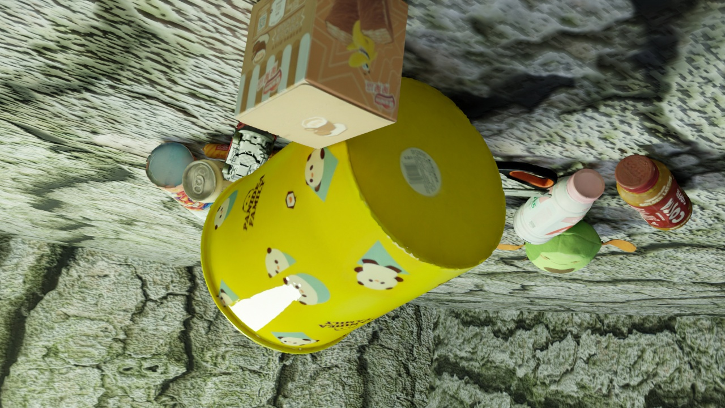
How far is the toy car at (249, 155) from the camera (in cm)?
65.3
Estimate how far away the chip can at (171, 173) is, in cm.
82.1
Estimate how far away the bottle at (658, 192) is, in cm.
62.3
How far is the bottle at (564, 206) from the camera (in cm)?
71.7
